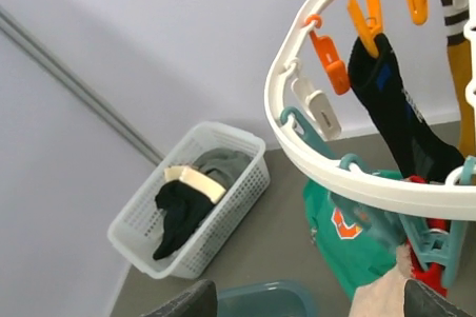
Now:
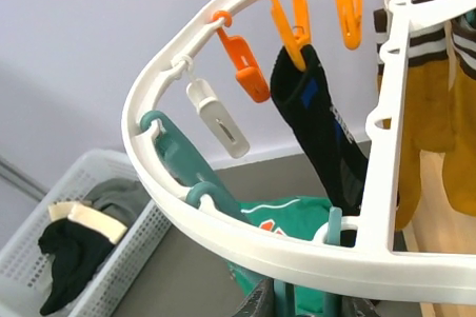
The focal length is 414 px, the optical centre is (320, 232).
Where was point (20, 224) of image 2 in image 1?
[141, 184]
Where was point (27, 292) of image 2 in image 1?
[144, 239]
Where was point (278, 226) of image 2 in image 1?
hidden
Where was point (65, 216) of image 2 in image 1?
[177, 178]
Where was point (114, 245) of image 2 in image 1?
[214, 205]
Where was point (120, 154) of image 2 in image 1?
[225, 125]
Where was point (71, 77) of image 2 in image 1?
[189, 56]
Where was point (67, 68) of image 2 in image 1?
[187, 49]
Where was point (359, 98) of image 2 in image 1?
[447, 77]
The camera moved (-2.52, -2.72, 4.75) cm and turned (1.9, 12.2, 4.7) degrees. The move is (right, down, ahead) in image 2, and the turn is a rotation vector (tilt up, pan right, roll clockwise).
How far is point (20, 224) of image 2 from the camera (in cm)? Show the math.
Same point in image 1: (141, 184)
Lens distortion: small
With the camera's turn undone = (141, 184) rotated by (-1.9, -12.2, -4.7) degrees = (21, 213)
Disparity in y = 213 - 224 = -11 px
Pixels from centre = 213 - 232 = -19 px
Depth = (focal length * move down - pixels from centre * move ahead) / disparity = (414 * (-2.72) - (-19) * 4.75) / (-11) = (-1126.08 - (-90.25)) / (-11) = -1035.83 / (-11) = 94.2 cm
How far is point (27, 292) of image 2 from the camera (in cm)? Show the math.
Same point in image 1: (144, 239)
Lens distortion: small
With the camera's turn undone = (144, 239) rotated by (-1.9, -12.2, -4.7) degrees = (29, 275)
Disparity in y = 275 - 292 = -17 px
Pixels from centre = 275 - 232 = 43 px
Depth = (focal length * move down - pixels from centre * move ahead) / disparity = (414 * (-2.72) - 43 * 4.75) / (-17) = (-1126.08 - 204.25) / (-17) = -1330.33 / (-17) = 78.3 cm
